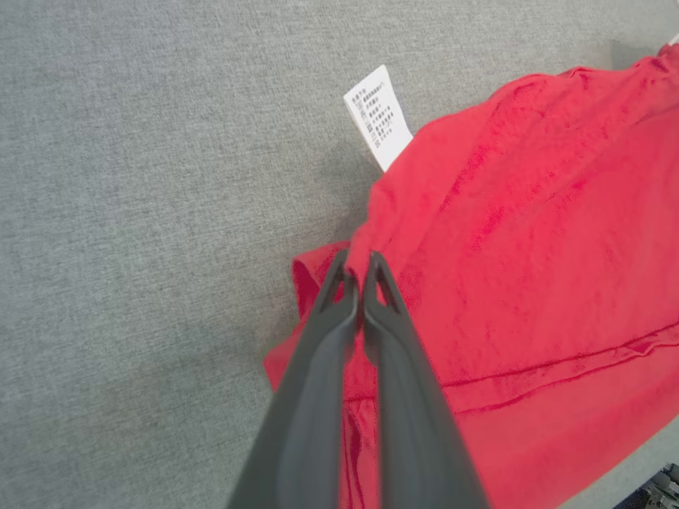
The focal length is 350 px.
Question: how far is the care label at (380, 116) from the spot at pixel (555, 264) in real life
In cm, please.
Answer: About 14 centimeters.

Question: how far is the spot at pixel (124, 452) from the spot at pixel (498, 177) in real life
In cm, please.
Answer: About 22 centimeters.

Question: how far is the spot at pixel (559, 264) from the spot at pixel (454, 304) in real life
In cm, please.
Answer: About 7 centimeters.

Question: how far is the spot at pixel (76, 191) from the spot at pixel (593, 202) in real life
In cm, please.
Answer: About 28 centimeters.

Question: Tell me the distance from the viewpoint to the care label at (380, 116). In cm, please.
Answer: About 13 centimeters.

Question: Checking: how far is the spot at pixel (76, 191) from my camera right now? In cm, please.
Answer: About 14 centimeters.

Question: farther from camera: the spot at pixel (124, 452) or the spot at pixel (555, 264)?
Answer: The spot at pixel (555, 264).

